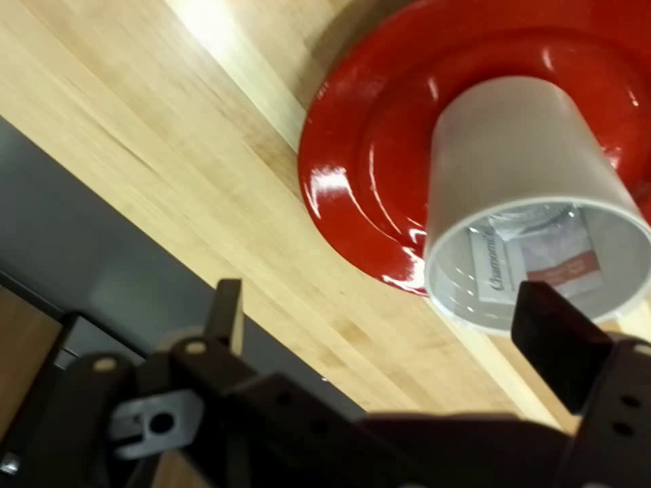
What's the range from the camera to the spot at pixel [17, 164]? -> 1.795 m.
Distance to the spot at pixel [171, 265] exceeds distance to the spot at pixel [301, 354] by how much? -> 1.558 m.
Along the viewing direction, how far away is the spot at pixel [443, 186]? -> 0.260 m.
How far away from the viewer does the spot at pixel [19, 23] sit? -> 0.308 m.
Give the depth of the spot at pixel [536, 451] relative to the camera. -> 0.089 m.
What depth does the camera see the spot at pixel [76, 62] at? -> 0.323 m.
